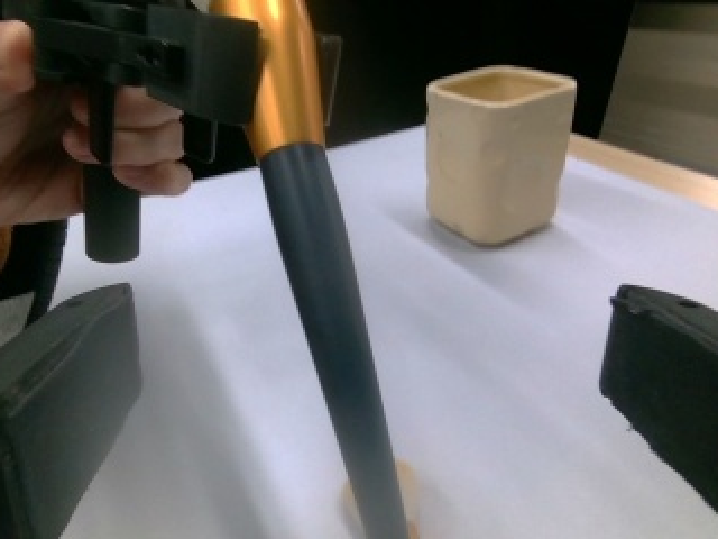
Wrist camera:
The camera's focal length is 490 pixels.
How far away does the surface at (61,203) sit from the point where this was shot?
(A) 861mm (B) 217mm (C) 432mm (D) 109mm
B
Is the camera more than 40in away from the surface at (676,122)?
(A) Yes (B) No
A
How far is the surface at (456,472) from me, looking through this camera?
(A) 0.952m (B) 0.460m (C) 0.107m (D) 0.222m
D
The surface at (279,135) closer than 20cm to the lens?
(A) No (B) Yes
B
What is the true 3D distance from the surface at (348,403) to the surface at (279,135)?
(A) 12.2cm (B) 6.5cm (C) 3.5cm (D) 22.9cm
B
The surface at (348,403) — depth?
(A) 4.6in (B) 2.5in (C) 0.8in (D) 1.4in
A
